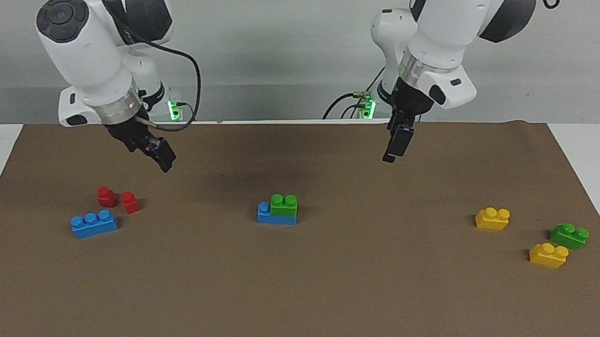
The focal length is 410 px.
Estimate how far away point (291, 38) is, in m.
1.718
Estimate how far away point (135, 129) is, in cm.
69.8
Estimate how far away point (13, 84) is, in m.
1.834
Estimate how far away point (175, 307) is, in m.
0.907
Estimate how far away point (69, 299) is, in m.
0.915
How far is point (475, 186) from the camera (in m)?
1.113
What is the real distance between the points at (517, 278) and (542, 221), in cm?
20.1
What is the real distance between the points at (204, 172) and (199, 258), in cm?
26.7
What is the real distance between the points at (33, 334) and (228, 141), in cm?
67.5
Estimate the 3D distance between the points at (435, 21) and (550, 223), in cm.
73.3
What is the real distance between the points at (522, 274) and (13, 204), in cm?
126.2
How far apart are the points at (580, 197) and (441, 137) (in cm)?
38.9
